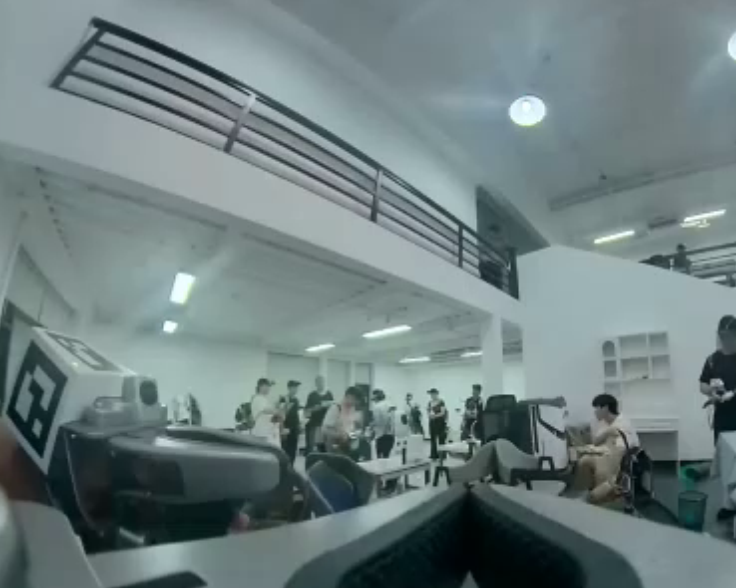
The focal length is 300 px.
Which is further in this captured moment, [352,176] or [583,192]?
[583,192]

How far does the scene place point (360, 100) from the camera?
3769 mm

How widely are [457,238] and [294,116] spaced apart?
8.852ft

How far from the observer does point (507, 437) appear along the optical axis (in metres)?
2.609

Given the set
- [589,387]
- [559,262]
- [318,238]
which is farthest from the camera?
[559,262]

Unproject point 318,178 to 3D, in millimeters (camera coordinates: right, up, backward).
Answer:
(-515, 1122, -3023)

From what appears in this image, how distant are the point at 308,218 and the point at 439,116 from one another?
11.285 feet

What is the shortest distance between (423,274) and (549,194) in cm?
524.0

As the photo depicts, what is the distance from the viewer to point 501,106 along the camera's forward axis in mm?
4396

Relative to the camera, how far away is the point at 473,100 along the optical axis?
4358mm

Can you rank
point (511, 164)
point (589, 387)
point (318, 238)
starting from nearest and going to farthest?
point (318, 238) < point (589, 387) < point (511, 164)

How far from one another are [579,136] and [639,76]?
5.322 feet

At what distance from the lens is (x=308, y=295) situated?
4.530m

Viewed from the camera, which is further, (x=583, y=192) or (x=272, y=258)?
(x=583, y=192)

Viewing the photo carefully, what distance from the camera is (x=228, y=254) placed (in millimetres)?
3453

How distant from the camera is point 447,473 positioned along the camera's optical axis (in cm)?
189.2

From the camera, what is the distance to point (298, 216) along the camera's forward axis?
263.3cm

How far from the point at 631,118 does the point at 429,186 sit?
13.669 ft

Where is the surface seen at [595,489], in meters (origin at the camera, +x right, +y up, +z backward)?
(1.929, -1.767, -1.816)

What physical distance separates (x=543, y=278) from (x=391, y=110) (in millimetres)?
3580

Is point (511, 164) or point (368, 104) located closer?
point (368, 104)

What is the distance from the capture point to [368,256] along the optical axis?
9.851 ft

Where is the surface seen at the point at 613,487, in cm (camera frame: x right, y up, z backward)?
(199.8, -167.1, -166.4)
